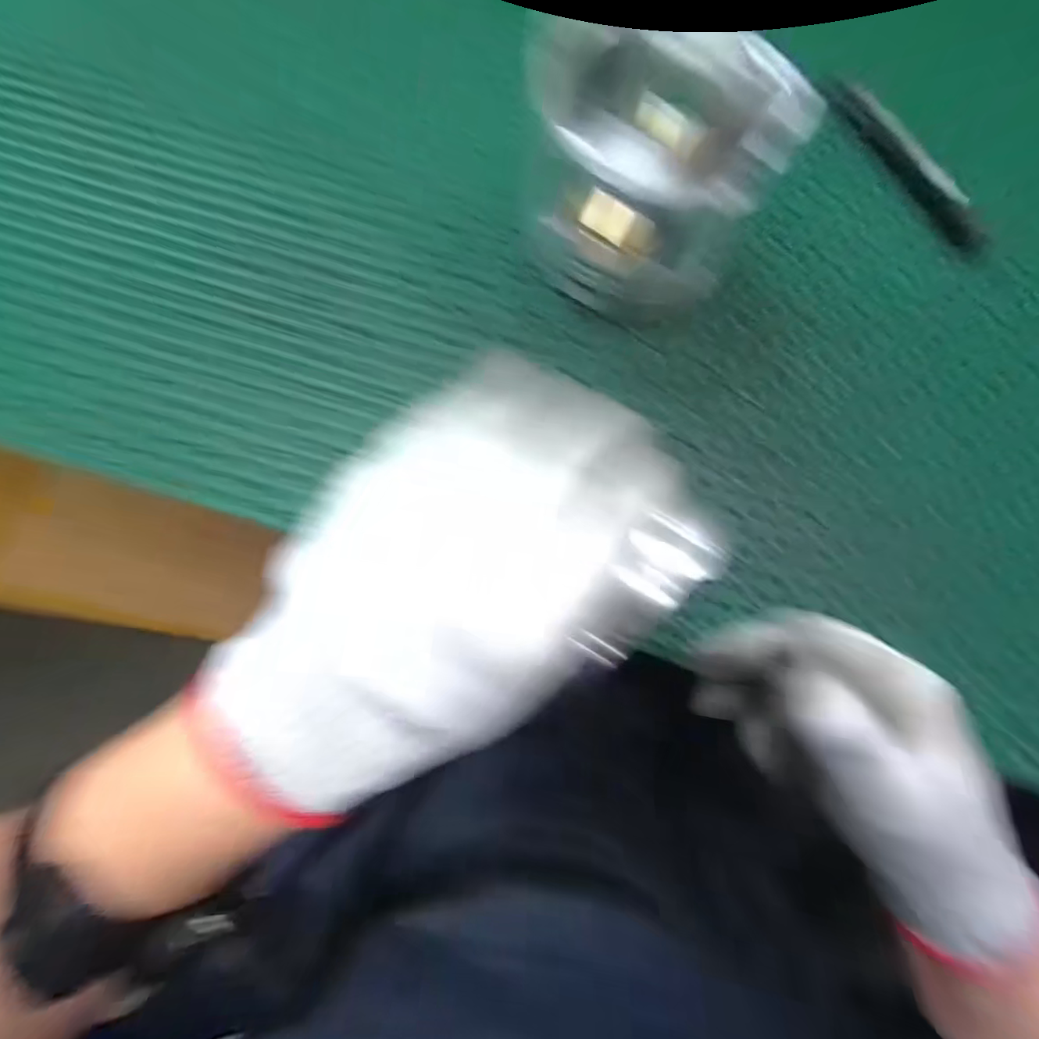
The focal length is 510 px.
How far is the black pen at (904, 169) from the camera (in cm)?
32.8
